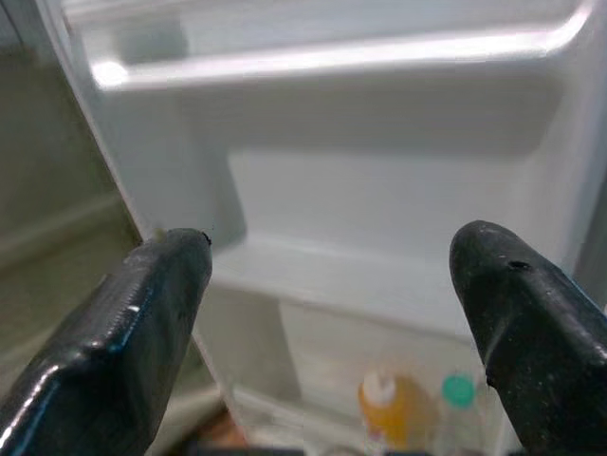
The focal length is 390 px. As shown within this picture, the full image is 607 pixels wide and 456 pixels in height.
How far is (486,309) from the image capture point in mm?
82

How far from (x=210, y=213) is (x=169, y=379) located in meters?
0.359

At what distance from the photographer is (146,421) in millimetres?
68

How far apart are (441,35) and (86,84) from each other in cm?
27.4

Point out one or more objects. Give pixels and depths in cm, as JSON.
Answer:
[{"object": "orange bottle", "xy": [391, 411], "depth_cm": 45.4}]

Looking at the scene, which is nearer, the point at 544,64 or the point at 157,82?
the point at 544,64

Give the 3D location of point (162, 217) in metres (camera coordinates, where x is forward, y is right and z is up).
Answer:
(0.406, -0.154, 0.011)

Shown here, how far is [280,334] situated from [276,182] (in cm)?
25.9

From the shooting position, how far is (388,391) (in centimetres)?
45.8

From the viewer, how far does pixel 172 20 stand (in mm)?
299

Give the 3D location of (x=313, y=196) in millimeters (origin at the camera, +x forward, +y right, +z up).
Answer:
(352, 6, 29)

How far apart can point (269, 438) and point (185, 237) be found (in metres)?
0.577

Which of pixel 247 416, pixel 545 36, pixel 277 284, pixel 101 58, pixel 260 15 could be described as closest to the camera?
pixel 545 36

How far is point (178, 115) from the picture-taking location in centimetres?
36.0

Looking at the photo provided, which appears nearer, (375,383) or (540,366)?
(540,366)

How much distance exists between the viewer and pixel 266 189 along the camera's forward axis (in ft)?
1.224

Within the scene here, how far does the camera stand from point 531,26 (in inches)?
7.05

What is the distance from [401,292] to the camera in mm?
359
